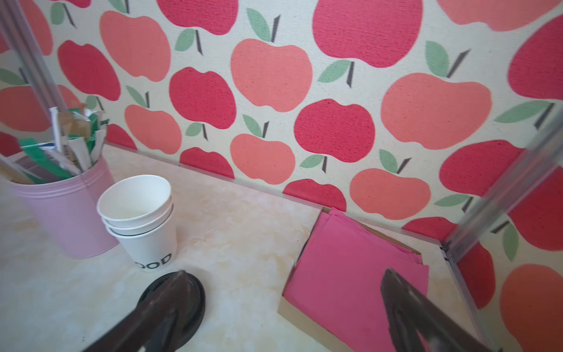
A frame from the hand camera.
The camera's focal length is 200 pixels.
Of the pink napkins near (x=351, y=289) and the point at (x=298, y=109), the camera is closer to the pink napkins near (x=351, y=289).
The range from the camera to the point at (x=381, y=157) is 46 cm.
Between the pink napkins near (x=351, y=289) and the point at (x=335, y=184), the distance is 25 cm.
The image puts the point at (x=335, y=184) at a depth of 53 cm.
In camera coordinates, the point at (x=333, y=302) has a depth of 30 cm.
